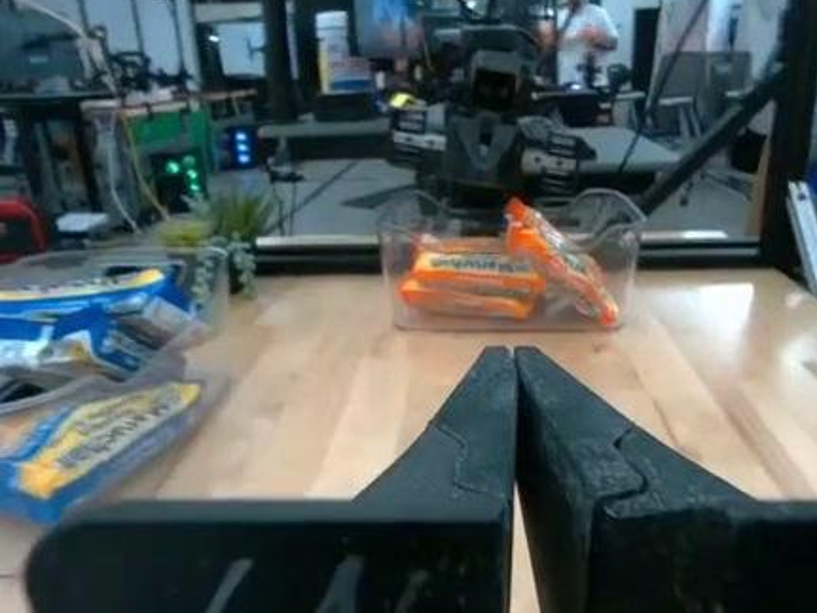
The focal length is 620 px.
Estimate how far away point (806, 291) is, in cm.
66.6
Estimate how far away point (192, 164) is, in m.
4.869
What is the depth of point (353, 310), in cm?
65.0
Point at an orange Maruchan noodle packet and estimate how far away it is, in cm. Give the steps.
Pixel: (427, 298)
Edge pixels: (400, 292), (529, 313)
Span in the image = sqrt((529 - 400)^2 + (313 - 292)^2) = 131 px
Physical span ≈ 12.5 cm
Distance = focal length * physical span / span in the image = 620 * 12.5 / 131 = 59.2 cm
